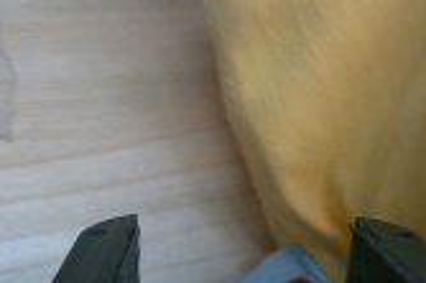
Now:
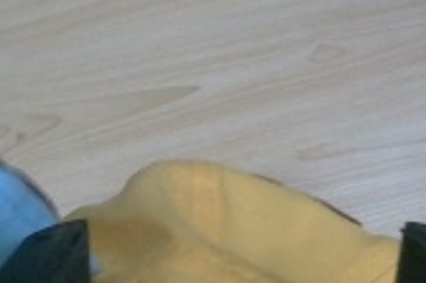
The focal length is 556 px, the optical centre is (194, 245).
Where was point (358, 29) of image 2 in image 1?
out of view
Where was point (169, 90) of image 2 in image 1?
out of view
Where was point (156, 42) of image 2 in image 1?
out of view
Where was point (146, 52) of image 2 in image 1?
out of view
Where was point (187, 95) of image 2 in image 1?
out of view
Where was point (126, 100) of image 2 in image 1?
out of view
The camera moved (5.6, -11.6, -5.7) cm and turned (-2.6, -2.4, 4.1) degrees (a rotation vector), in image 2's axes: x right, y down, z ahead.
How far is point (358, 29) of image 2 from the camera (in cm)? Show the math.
Same point in image 1: out of view, so can't triangulate
Depth by eye ≈ 30.7 cm
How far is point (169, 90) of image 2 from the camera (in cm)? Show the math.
Same point in image 1: out of view, so can't triangulate
Depth by eye ≈ 28.6 cm
